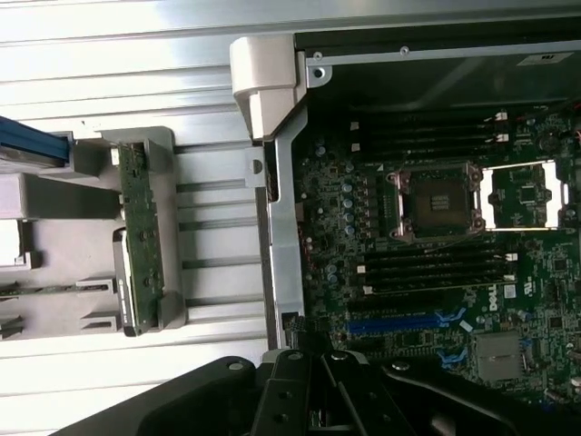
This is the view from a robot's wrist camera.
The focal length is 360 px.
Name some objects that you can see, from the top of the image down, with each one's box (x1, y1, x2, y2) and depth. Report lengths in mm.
green computer motherboard: [294, 106, 581, 409]; 353 mm
blue plastic part: [0, 117, 69, 162]; 258 mm
green circuit board card: [117, 143, 163, 336]; 308 mm
gray rectangular box: [0, 173, 120, 220]; 223 mm
blue plastic part: [436, 307, 467, 322]; 347 mm
blue plastic part: [348, 314, 448, 334]; 354 mm
blue plastic part: [437, 347, 468, 369]; 349 mm

